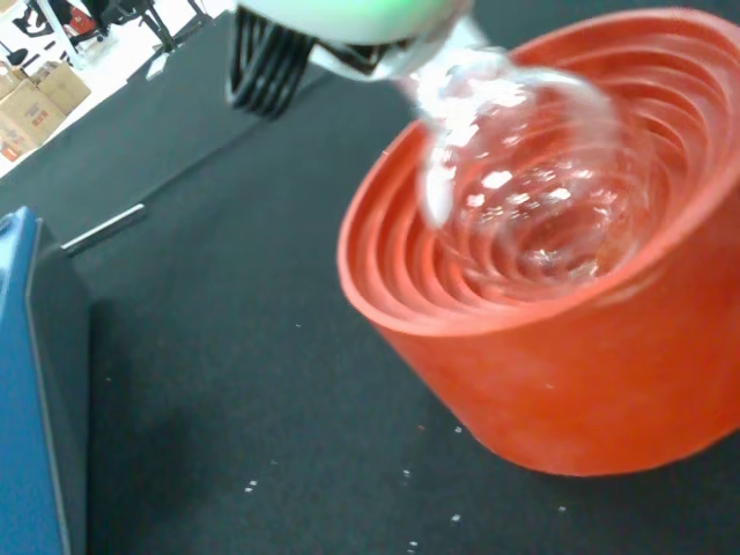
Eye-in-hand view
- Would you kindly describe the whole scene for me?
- A clear, rounded glass vessel, blurred as if by motion, is at the opening of a red-orange ribbed holder on a dark surface. Part of a blue object is at the left edge, with a thin metallic rod lying near it. Cardboard boxes are visible in the background at the top left.
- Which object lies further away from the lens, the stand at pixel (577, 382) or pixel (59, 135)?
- Pixel (59, 135) is further.
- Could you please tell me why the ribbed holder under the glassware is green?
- The ribbed holder is actually red-orange, not green.
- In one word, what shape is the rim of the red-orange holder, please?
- Circular
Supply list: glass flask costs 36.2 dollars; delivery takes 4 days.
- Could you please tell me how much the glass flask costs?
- 36.2 dollars
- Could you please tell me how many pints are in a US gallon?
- 8 pints
